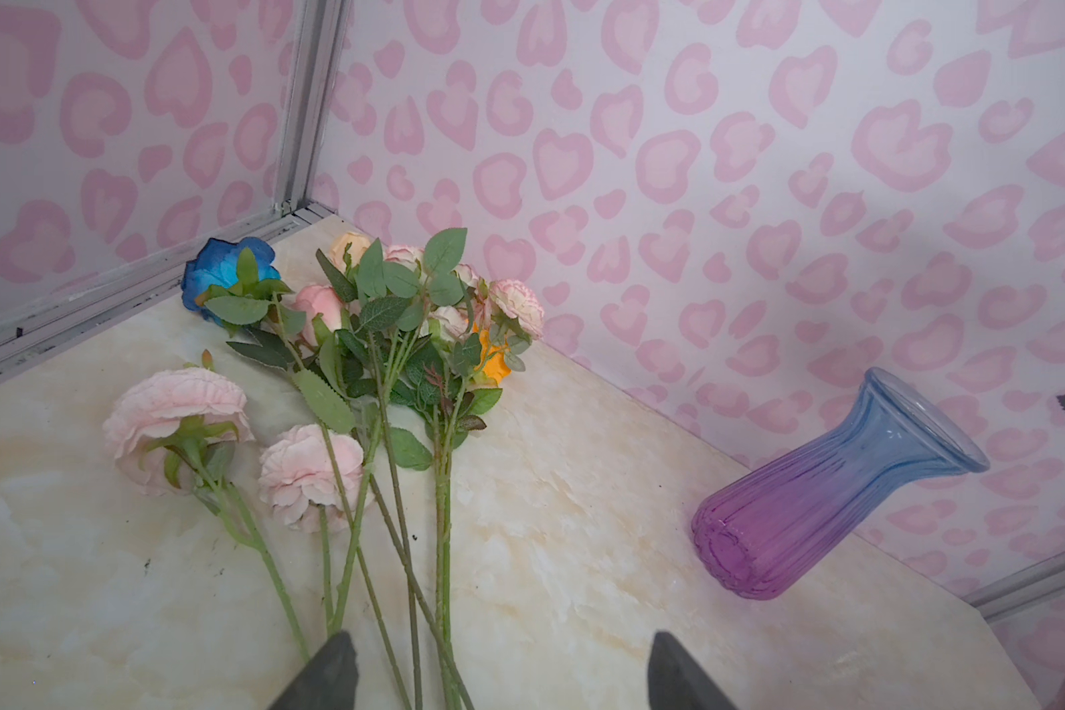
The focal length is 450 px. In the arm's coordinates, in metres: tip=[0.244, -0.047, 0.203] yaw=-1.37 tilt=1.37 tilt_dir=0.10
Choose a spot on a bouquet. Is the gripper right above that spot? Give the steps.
Bouquet: at (414, 336)
Where the gripper would land: below the picture
Error right in the picture ≈ -0.008 m
Error up in the picture ≈ 0.319 m
Picture right, in the arm's axes = (cos(yaw), sin(yaw)) = (cos(-1.37), sin(-1.37)) = (0.199, -0.980)
Picture up, in the arm's axes = (-sin(yaw), cos(yaw)) = (0.980, 0.199)
Move = error right * picture right + error up * picture up = -0.008 * (0.199, -0.980) + 0.319 * (0.980, 0.199) = (0.311, 0.071) m
New position = tip + move = (0.244, -0.047) + (0.311, 0.071) = (0.555, 0.024) m
Length of the move = sqrt(0.311^2 + 0.071^2) = 0.319 m
Lined up (within 0.02 m)? 0.319 >= 0.02, so no
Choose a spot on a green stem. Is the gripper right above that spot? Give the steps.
Green stem: at (450, 664)
Where the gripper would land: below the picture
Error right in the picture ≈ 0.059 m
Error up in the picture ≈ 0.071 m
Picture right, in the arm's axes = (cos(yaw), sin(yaw)) = (cos(-1.37), sin(-1.37)) = (0.199, -0.980)
Picture up, in the arm's axes = (-sin(yaw), cos(yaw)) = (0.980, 0.199)
Move = error right * picture right + error up * picture up = 0.059 * (0.199, -0.980) + 0.071 * (0.980, 0.199) = (0.081, -0.044) m
New position = tip + move = (0.244, -0.047) + (0.081, -0.044) = (0.325, -0.091) m
Length of the move = sqrt(0.081^2 + (-0.044)^2) = 0.092 m
Lined up (within 0.02 m)? 0.092 >= 0.02, so no
